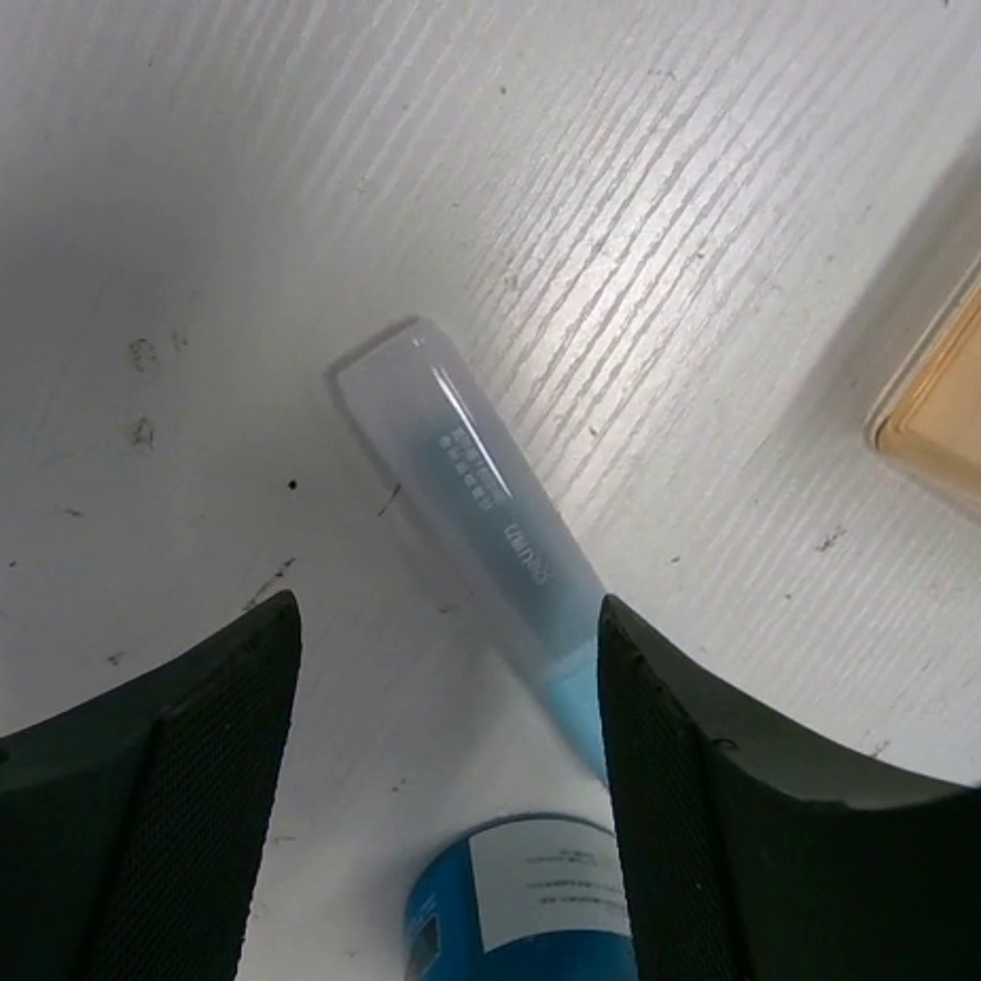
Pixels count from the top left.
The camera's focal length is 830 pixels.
### Left of the end effector or right of it, where's the blue-white roll?
right

### Please report the distance between the fingertips and the light blue tube.
34 millimetres

### How far from the camera would you say the blue-white roll is?
167 millimetres

